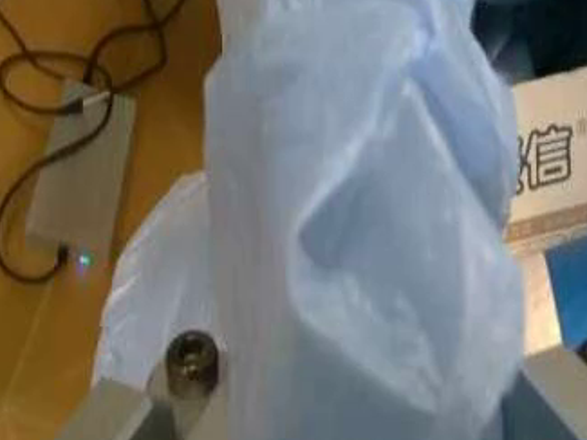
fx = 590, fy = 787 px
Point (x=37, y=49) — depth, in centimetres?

114 cm.

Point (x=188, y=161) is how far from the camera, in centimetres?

115 cm.

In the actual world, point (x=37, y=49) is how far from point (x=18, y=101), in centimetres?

10 cm.

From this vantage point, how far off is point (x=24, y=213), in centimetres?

101 cm.

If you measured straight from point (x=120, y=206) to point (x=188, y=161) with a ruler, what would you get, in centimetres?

15 cm.

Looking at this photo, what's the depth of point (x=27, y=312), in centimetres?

95 cm.

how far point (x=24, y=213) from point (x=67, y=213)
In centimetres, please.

7 cm.

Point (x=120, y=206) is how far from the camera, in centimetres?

107 cm.

